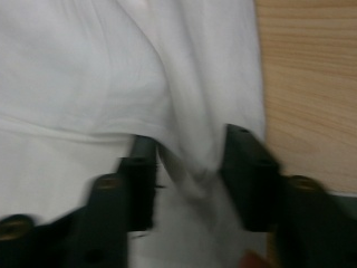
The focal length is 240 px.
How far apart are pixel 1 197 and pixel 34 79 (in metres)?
0.085

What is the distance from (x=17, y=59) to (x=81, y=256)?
0.619 feet

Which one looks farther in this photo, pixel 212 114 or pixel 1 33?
pixel 1 33

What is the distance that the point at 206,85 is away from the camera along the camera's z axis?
124 mm

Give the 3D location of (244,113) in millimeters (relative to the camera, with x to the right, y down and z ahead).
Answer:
(32, -10, 118)

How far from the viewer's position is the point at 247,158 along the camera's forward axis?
0.254 ft

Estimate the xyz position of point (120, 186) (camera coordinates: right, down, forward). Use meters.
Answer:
(-0.017, 0.015, 0.069)

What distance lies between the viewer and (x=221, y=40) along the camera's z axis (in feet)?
0.444

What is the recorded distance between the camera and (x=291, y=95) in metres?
0.145

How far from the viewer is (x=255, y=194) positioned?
7.6cm

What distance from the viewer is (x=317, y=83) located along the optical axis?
0.143 metres

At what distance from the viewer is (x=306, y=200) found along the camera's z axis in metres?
0.064

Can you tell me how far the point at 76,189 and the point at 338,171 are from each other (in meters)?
0.149

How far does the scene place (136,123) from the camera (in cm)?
13.2

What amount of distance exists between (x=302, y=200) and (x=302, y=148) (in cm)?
8.2

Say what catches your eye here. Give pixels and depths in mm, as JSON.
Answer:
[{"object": "dress", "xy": [199, 161], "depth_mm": 115}]
